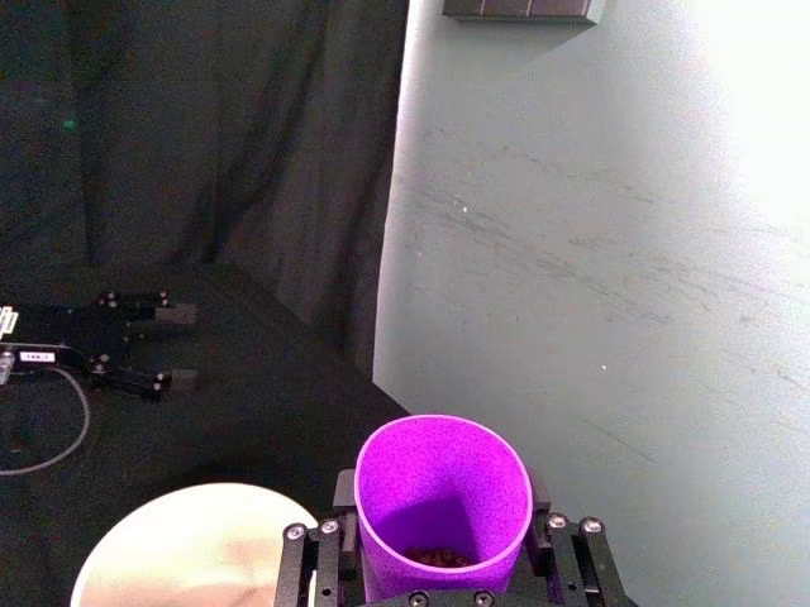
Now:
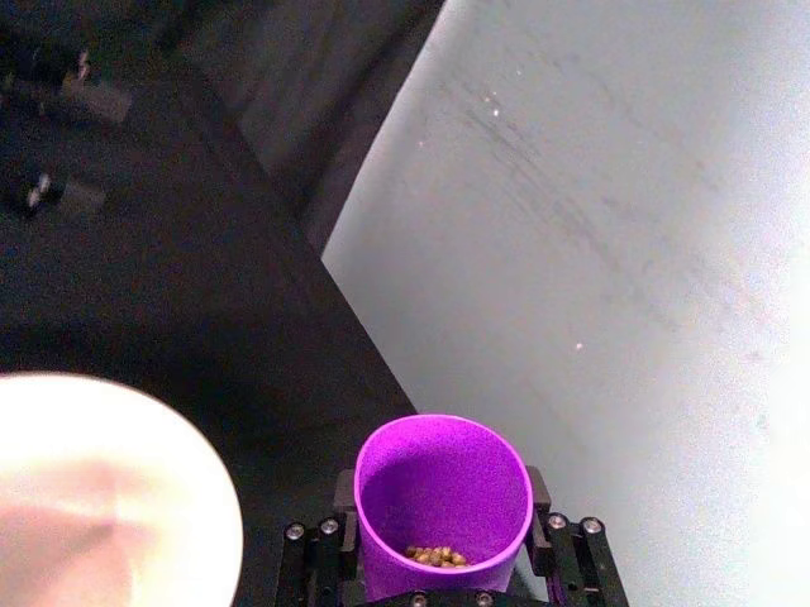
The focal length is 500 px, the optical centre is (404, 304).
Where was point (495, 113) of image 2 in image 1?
[464, 209]
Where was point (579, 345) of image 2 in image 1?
[603, 367]
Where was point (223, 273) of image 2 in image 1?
[289, 403]
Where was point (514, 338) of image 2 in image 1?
[551, 381]
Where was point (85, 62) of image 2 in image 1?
[165, 296]
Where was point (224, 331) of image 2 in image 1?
[300, 443]
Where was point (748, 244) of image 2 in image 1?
[693, 233]
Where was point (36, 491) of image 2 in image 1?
[202, 564]
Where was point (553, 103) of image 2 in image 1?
[503, 186]
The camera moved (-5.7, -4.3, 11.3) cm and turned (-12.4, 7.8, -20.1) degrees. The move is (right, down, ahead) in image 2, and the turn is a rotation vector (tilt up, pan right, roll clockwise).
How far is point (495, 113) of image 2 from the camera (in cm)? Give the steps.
Match in image 1: (464, 209)
Lens distortion: small
With the camera's turn undone = (464, 209) rotated by (12.4, -7.8, 20.1) degrees = (448, 111)
Shift in x = 448 - 495 = -47 px
Pixels from centre = 448 - 404 = 44 px
Depth = (focal length * move right - pixels from centre * move ahead) / shift = (500 * (-5.7) - 44 * 11.3) / (-47) = (-2850 - 497.2) / (-47) = -3347.2 / (-47) = 71.2 cm
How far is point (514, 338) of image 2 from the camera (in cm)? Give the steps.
Match in image 1: (551, 381)
Lens distortion: small
With the camera's turn undone = (551, 381) rotated by (12.4, -7.8, 20.1) degrees = (463, 306)
Shift in x = 463 - 514 = -51 px
Pixels from centre = 463 - 404 = 59 px
Depth = (focal length * move right - pixels from centre * move ahead) / shift = (500 * (-5.7) - 59 * 11.3) / (-51) = (-2850 - 666.7) / (-51) = -3516.7 / (-51) = 69.0 cm
